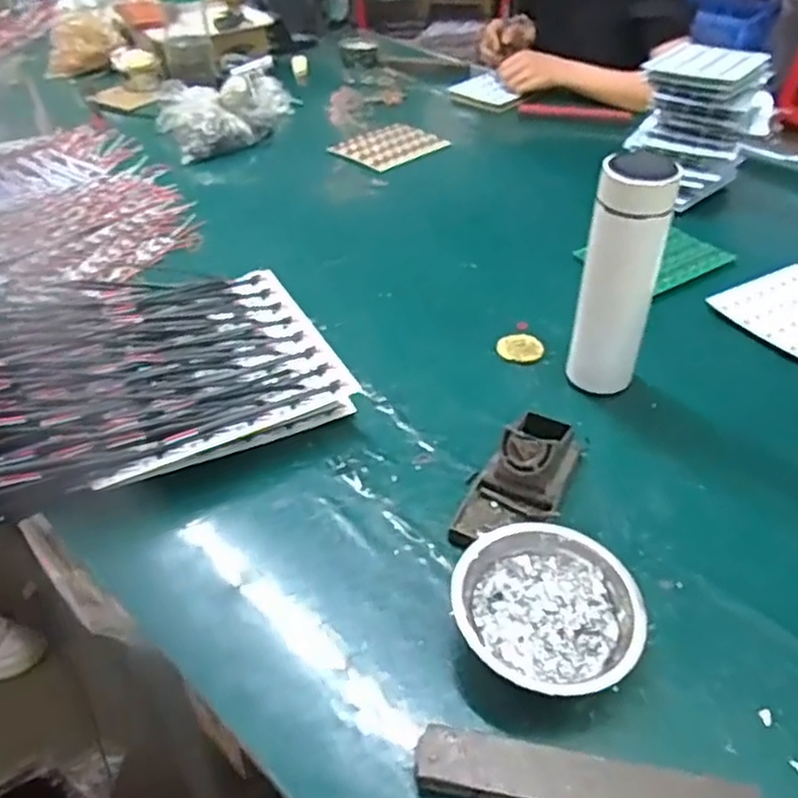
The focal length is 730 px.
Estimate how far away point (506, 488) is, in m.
0.581
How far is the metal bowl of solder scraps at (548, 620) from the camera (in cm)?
51.4
